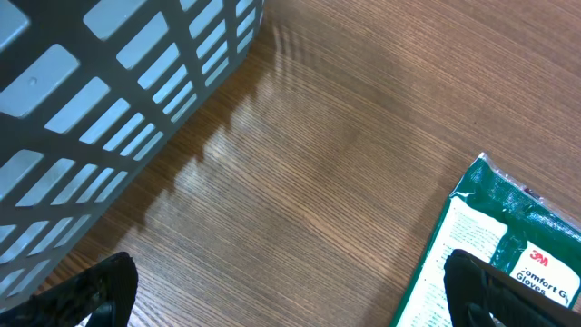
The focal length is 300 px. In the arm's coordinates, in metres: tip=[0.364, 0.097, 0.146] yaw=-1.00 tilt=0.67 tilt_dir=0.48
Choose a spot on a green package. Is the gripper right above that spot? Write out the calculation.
Green package: at (499, 222)
Where the gripper would land: (277, 242)
Gap right in the picture ≈ 0.194 m
Gap up in the picture ≈ 0.018 m
Picture right, in the arm's axes = (cos(yaw), sin(yaw)) = (cos(-1.00), sin(-1.00)) = (0.540, -0.841)
Picture up, in the arm's axes = (-sin(yaw), cos(yaw)) = (0.841, 0.540)
Move = gap right × picture right + gap up × picture up = 0.194 × (0.540, -0.841) + 0.018 × (0.841, 0.540) = (0.120, -0.153) m
New position = tip + move = (0.364, 0.097) + (0.120, -0.153) = (0.484, -0.056) m
Length of the move = √(0.120² + (-0.153)²) = 0.194 m
Lined up (within 0.02 m)? 0.194 ≥ 0.02, so no
